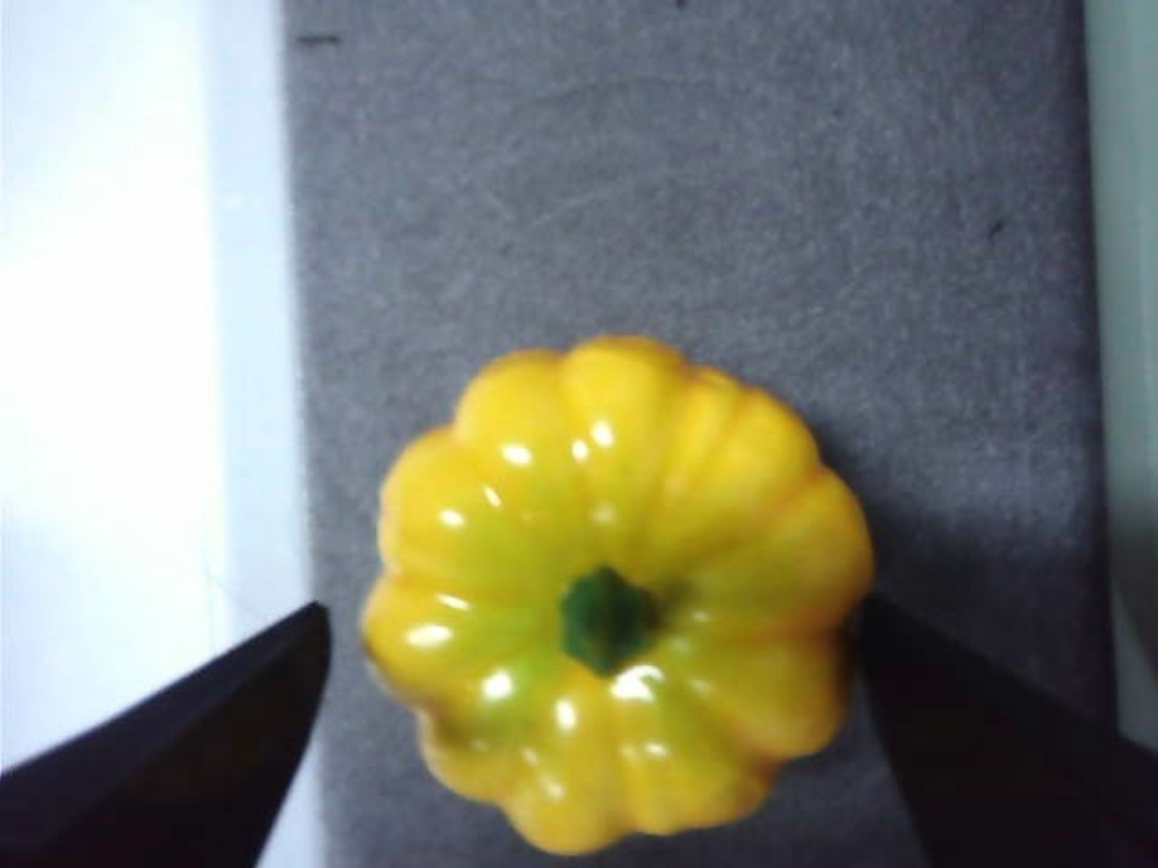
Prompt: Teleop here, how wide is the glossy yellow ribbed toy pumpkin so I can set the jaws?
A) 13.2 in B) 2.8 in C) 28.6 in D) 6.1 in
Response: B

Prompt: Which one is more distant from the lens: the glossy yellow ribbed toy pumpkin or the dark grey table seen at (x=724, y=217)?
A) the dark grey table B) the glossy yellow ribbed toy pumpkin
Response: A

